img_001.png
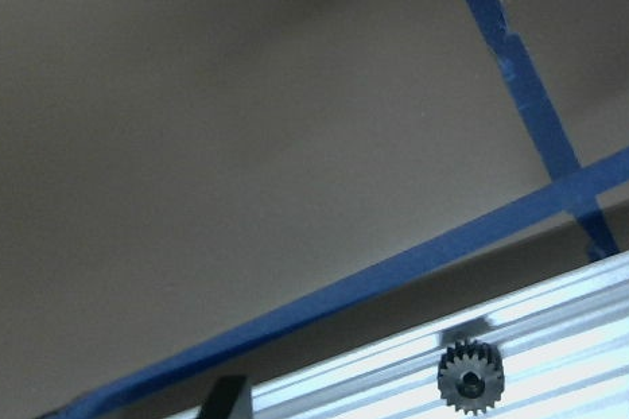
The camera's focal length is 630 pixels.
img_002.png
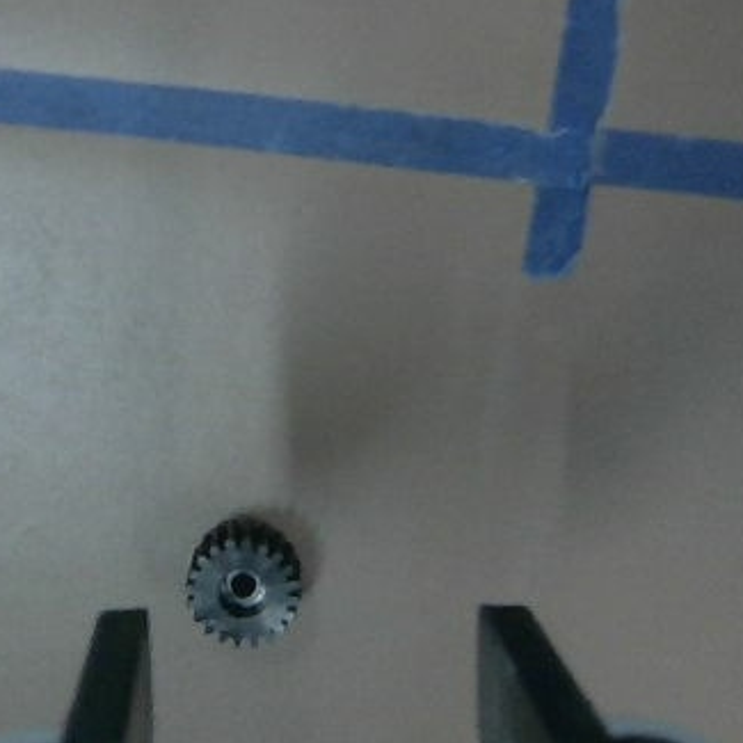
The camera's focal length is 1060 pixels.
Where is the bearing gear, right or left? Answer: Left
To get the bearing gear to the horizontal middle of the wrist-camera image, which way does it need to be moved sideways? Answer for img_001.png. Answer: Left
